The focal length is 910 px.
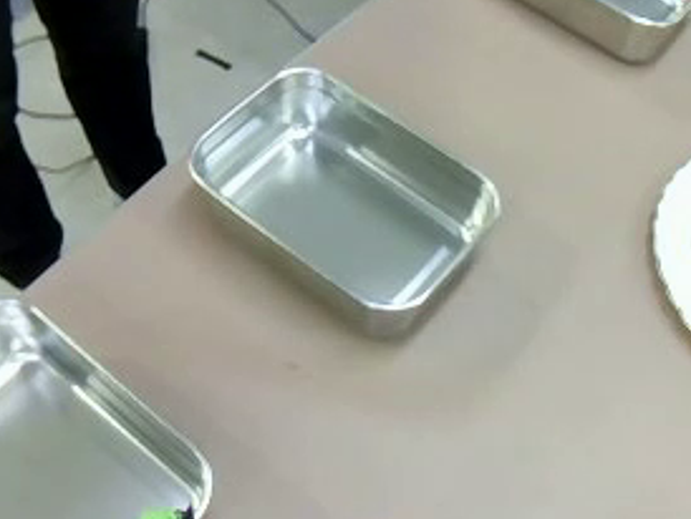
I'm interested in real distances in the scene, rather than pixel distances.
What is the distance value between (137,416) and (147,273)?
125mm

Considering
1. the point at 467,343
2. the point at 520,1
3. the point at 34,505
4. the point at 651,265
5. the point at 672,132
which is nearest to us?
the point at 34,505

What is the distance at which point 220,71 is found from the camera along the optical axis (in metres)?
1.904

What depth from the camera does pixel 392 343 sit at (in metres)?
0.583

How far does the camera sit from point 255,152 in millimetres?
632

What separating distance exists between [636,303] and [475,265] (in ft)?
0.380

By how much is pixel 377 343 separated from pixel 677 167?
11.24 inches

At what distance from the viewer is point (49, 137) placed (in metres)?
1.804

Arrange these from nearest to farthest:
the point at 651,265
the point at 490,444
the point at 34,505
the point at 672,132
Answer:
the point at 34,505, the point at 490,444, the point at 651,265, the point at 672,132

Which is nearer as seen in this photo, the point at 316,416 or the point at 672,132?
the point at 316,416

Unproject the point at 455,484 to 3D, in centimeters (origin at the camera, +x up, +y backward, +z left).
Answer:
(-13.5, -53.4, -6.5)

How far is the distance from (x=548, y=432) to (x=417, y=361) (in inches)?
3.72

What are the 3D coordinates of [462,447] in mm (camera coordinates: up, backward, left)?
(-115, -549, -71)

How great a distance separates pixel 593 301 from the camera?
610mm

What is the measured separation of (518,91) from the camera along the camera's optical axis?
2.321ft

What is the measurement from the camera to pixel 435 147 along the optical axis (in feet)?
1.976

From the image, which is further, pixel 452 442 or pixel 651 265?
pixel 651 265

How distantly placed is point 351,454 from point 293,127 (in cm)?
23.6

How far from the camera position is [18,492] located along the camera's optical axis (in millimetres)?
514

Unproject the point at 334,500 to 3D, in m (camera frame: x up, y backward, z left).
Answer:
(-0.141, -0.525, 0.007)

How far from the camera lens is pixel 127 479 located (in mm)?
522

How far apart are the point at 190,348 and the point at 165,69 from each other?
143.7 cm
